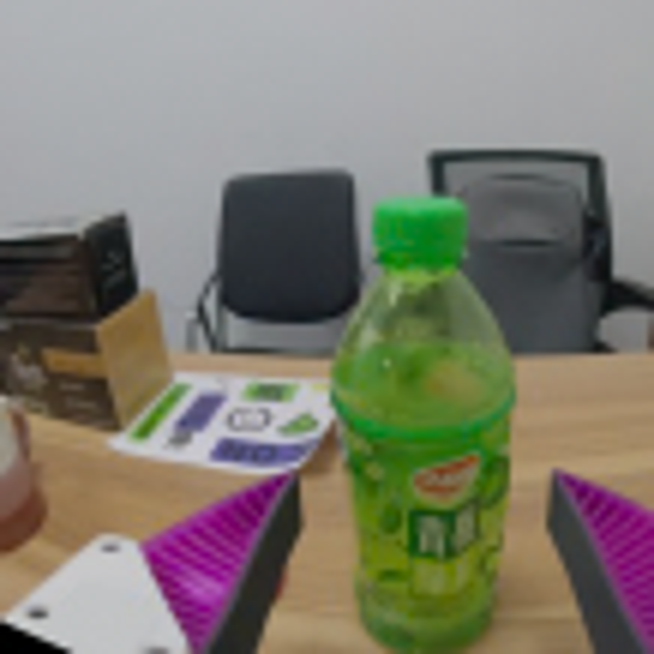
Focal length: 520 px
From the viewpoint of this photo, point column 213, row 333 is 59.9 inches away.
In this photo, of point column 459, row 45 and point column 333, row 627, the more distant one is point column 459, row 45.
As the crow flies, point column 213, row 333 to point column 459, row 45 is 44.3 inches.
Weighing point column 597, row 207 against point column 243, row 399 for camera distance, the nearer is point column 243, row 399.
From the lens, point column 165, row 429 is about 18.0 inches away.
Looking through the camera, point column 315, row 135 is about 60.8 inches away.
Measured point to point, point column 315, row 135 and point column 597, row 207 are 34.0 inches apart.
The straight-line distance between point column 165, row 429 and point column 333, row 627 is 10.1 inches.
